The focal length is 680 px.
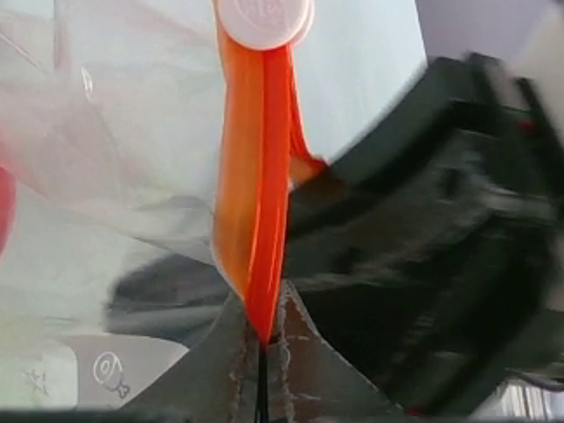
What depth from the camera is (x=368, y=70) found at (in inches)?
24.56

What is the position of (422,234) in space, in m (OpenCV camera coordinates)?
(0.033, 0.006, 0.163)

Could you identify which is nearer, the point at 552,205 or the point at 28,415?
the point at 28,415

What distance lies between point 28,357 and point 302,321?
21.8 centimetres

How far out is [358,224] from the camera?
6.97 inches

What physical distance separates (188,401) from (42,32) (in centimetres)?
29.1

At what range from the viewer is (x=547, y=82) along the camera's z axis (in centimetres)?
16.7

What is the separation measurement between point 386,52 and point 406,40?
2.28 inches

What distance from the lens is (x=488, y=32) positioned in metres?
0.77

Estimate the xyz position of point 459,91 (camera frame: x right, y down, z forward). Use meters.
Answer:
(0.044, -0.030, 0.169)

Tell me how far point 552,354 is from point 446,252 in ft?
0.13

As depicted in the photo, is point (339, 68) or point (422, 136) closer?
point (422, 136)

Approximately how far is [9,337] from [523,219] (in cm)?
22.8

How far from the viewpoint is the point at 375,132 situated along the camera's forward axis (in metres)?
0.18

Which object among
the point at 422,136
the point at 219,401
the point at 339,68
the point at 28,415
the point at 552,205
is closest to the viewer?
the point at 28,415

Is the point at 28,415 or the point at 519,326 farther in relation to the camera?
the point at 519,326

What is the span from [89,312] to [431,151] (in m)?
0.21

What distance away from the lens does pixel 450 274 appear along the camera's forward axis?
16.5 cm

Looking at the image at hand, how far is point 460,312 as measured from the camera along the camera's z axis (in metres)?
0.17

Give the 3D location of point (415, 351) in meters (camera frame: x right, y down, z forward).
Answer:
(0.035, 0.037, 0.179)

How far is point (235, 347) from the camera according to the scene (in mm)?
103

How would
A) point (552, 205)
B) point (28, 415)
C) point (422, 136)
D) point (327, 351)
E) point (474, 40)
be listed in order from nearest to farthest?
1. point (28, 415)
2. point (327, 351)
3. point (552, 205)
4. point (422, 136)
5. point (474, 40)

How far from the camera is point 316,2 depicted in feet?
1.82
